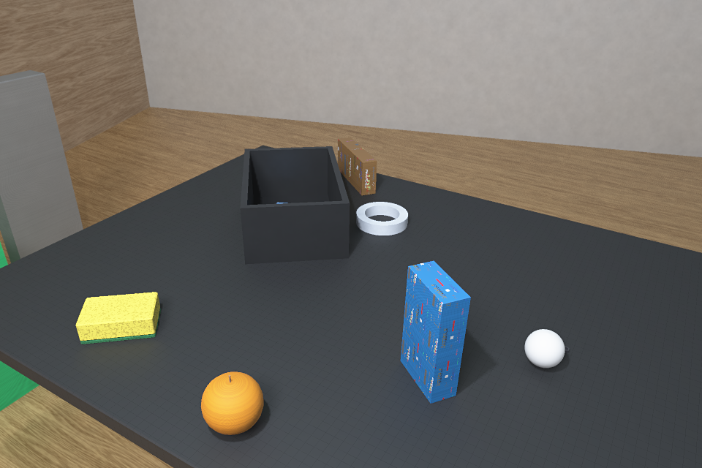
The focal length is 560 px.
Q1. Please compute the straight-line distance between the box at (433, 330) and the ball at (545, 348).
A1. 196 mm

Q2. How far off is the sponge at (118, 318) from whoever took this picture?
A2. 858 mm

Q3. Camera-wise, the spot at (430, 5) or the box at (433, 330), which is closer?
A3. the box at (433, 330)

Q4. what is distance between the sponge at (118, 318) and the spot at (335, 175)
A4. 503 mm

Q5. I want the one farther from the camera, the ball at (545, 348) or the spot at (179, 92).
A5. the spot at (179, 92)

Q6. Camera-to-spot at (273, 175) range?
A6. 1297 mm

